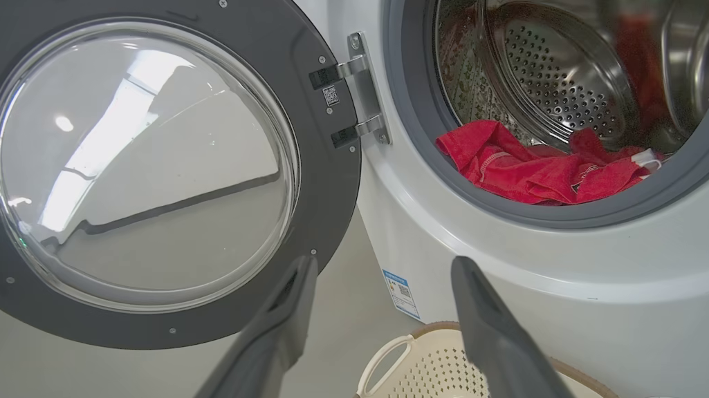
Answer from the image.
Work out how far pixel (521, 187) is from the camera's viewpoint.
37.1 centimeters from the camera.
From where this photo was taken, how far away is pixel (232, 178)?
I'd estimate 37.9 centimeters.
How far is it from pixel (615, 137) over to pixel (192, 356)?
My estimate is 89.0 centimeters.
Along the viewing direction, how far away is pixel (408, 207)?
Roughly 46.7 centimeters.
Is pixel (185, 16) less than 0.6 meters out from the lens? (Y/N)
Y
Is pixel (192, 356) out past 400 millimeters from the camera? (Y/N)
Y
